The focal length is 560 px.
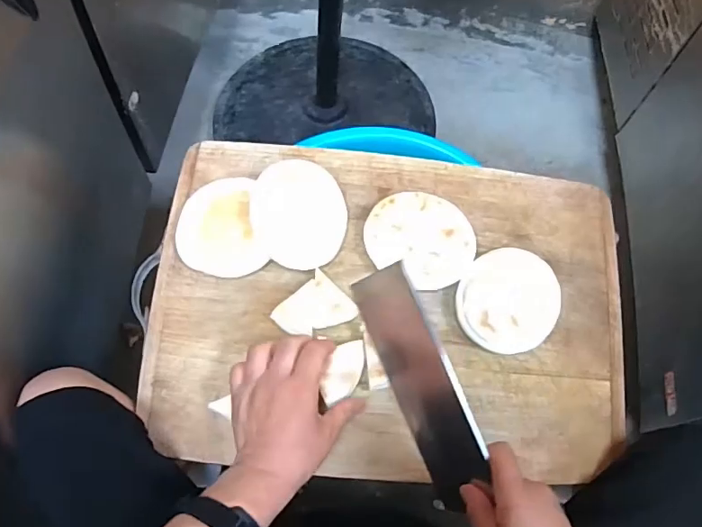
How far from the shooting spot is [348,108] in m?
1.006

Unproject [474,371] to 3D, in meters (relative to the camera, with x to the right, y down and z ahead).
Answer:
(0.119, 0.104, 0.522)

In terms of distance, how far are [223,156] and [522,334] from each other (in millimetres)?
365

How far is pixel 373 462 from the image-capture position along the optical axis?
0.482 metres

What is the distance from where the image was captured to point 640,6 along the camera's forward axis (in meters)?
0.888

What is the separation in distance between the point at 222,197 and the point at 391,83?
0.663 metres

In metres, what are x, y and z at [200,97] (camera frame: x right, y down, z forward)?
(-0.305, -0.334, 1.052)

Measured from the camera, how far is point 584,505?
1.372 feet

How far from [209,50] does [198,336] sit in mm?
820

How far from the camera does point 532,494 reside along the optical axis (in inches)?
13.31

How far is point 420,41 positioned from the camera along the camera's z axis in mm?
1166

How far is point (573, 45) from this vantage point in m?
1.223

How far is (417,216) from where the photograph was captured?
548 millimetres

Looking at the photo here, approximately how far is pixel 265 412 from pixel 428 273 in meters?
0.209

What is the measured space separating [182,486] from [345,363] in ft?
0.619

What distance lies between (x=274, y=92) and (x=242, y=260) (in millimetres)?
602

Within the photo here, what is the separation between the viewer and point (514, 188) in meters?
0.597

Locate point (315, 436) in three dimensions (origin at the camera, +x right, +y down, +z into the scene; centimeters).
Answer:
(-2.9, 13.6, 42.5)
